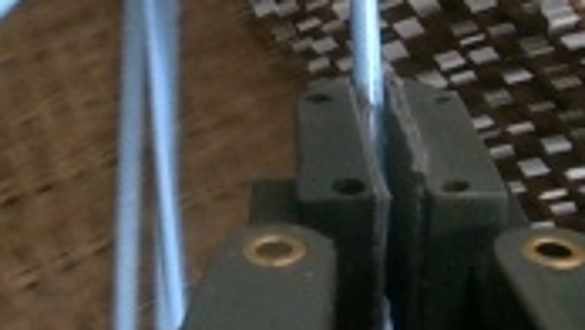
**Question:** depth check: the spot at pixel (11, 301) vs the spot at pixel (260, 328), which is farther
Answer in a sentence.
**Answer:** Ranking the spot at pixel (11, 301) and the spot at pixel (260, 328) by depth, the farther comes out as the spot at pixel (11, 301).

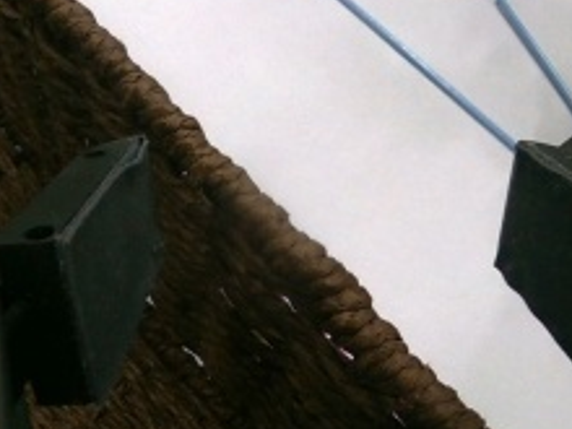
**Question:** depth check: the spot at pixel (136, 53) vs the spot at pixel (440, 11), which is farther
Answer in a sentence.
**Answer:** Ranking the spot at pixel (136, 53) and the spot at pixel (440, 11) by depth, the farther comes out as the spot at pixel (440, 11).

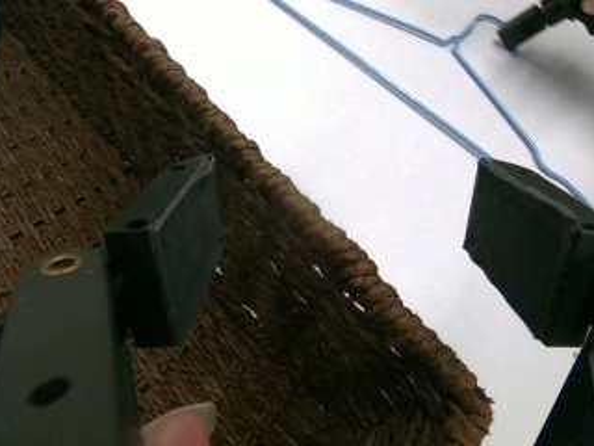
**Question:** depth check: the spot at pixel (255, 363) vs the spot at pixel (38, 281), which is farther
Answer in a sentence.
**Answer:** Ranking the spot at pixel (255, 363) and the spot at pixel (38, 281) by depth, the farther comes out as the spot at pixel (255, 363).

